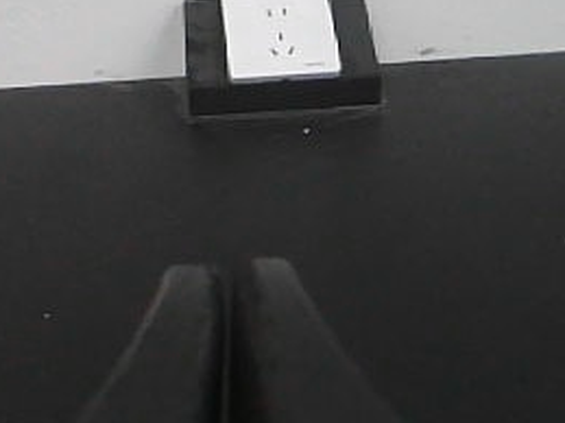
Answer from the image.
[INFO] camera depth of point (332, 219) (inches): 25.9
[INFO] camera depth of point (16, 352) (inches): 21.4
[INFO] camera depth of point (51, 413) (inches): 19.8
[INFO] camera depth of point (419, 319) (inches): 22.2
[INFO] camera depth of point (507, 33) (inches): 35.2
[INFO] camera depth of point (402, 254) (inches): 24.4
